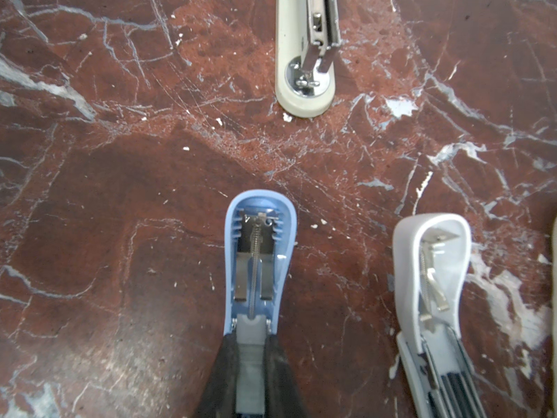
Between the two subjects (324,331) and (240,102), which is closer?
(324,331)

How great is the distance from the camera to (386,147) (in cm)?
15.9

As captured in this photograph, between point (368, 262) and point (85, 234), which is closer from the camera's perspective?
point (85, 234)

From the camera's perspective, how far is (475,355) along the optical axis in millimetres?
139

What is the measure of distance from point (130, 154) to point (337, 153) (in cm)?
12.3

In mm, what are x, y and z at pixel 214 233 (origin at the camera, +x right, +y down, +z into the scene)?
(-35, 12, 124)

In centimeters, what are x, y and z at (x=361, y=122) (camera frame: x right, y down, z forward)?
(5.2, -5.2, 16.0)

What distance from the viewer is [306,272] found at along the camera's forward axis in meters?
0.130

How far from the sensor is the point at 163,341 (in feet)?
0.351

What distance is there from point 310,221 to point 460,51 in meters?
0.170

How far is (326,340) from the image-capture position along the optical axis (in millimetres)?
124

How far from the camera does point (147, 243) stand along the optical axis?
0.379 feet

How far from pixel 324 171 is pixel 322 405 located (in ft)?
0.373

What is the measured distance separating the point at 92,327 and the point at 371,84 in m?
0.212

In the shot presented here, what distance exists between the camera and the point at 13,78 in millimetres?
120

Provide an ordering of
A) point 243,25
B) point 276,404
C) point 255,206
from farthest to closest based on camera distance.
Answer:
1. point 243,25
2. point 255,206
3. point 276,404

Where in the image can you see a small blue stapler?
(258,253)

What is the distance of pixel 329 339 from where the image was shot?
12.4cm

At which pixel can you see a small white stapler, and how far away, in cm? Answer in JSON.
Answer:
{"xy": [432, 275], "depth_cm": 11.6}
